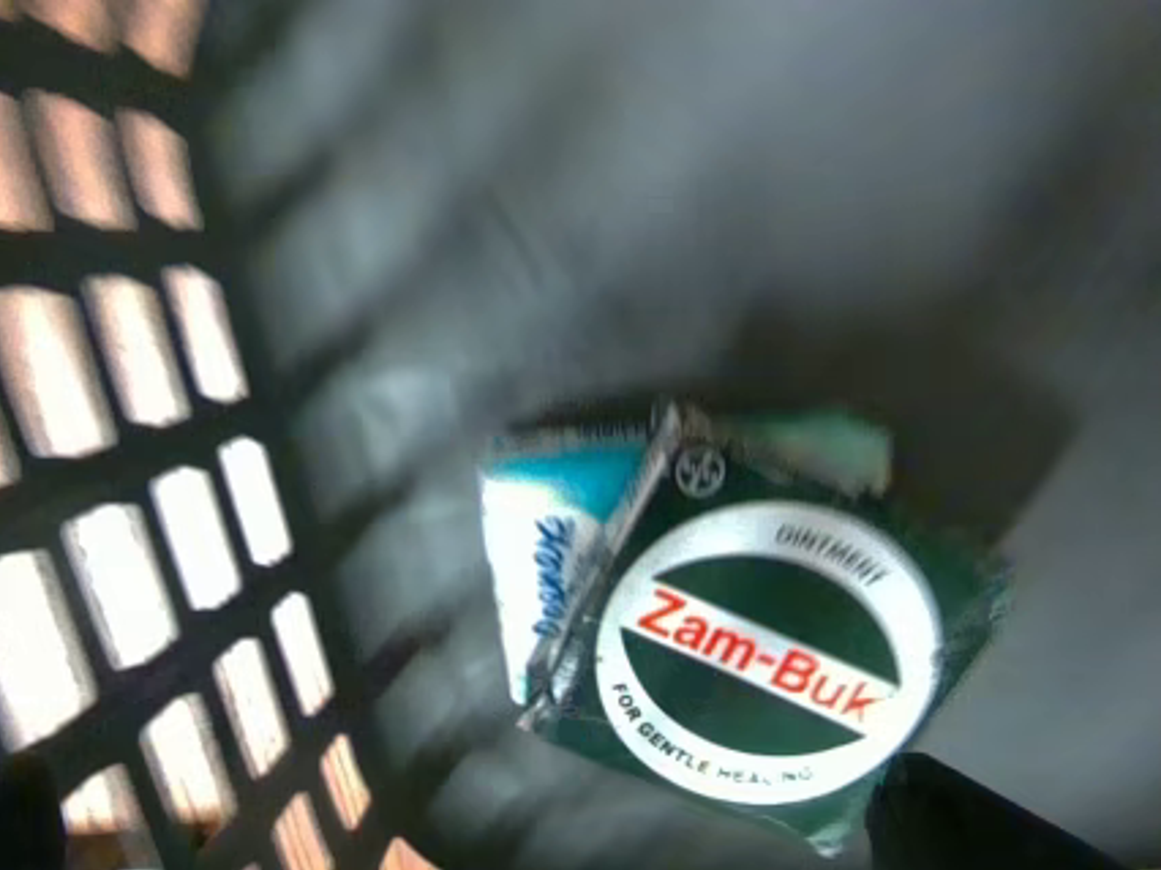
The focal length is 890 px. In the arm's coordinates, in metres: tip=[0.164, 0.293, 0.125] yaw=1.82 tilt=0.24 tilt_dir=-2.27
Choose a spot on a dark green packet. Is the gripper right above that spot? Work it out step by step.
Dark green packet: at (786, 617)
Going straight down, the gripper lands at: (510, 564)
Gap right in the image ≈ 0.048 m
Gap up in the image ≈ 0.000 m
Image right, in the arm's axes = (cos(yaw), sin(yaw)) = (cos(1.82), sin(1.82)) = (-0.247, 0.969)
Image up, in the arm's axes = (-sin(yaw), cos(yaw)) = (-0.969, -0.247)
Move = gap right × image right + gap up × image up = 0.048 × (-0.247, 0.969) + 0.000 × (-0.969, -0.247) = (-0.012, 0.047) m
Goal = tip + move = (0.164, 0.293) + (-0.012, 0.047) = (0.152, 0.340) m
Length of the move = √((-0.012)² + 0.047²) = 0.049 m
Lined up (within 0.02 m)? 0.049 ≥ 0.02, so no
